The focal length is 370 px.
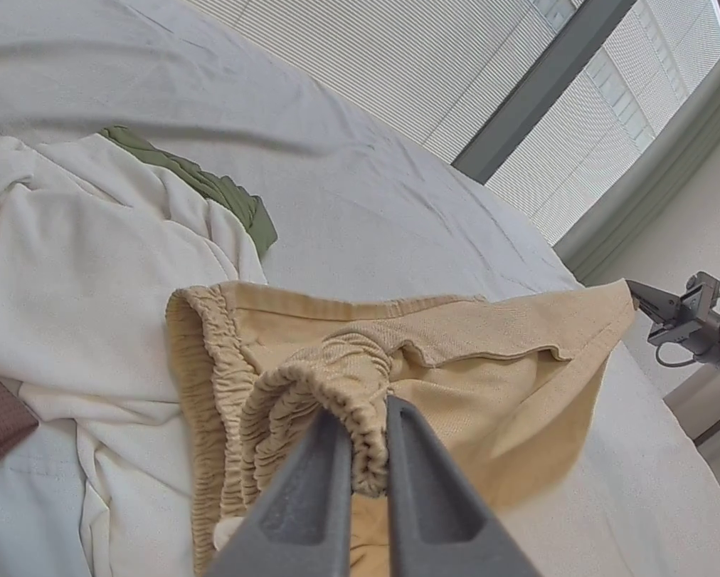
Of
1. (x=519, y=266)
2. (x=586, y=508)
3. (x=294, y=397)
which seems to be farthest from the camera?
(x=519, y=266)

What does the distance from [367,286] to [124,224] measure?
255 mm

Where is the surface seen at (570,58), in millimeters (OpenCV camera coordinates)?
(805, -827, 1080)

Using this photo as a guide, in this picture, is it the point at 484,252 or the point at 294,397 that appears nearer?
the point at 294,397

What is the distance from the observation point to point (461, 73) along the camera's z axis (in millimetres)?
1170

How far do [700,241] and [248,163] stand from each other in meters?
2.153

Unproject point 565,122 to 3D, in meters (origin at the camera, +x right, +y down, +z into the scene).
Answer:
(0.864, -0.654, 1.295)

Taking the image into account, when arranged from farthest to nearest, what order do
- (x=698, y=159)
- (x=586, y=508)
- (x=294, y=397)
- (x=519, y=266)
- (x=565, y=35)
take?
(x=698, y=159) → (x=565, y=35) → (x=519, y=266) → (x=586, y=508) → (x=294, y=397)

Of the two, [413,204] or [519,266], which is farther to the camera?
[519,266]

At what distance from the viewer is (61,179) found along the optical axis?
0.182 m

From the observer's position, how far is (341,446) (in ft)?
0.246

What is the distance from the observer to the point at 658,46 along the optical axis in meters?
1.099

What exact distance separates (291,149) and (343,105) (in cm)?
51.8

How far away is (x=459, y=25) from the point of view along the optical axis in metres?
1.035

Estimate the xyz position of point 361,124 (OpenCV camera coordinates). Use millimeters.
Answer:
(3, -417, 875)

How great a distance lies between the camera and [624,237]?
1690 mm

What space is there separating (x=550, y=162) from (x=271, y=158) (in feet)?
4.635

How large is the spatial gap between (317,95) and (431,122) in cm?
63.1

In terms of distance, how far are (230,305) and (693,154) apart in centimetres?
222.5

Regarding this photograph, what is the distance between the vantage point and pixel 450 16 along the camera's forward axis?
1006 mm

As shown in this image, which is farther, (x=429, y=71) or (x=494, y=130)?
(x=494, y=130)

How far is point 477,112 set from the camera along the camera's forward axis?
1306mm

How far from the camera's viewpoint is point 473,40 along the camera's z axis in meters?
1.086
